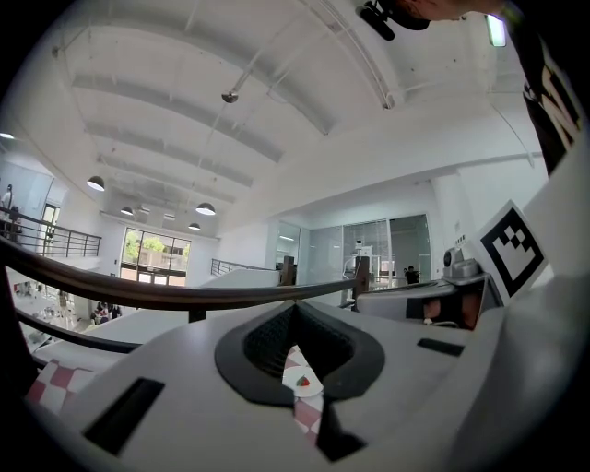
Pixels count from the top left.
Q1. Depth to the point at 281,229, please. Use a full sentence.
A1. In this image, the depth of the point at 281,229 is roughly 4.13 m.

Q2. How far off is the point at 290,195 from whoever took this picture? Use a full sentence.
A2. The camera's distance to the point at 290,195 comes out to 2.71 m.

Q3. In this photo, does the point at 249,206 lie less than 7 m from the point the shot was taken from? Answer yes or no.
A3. yes

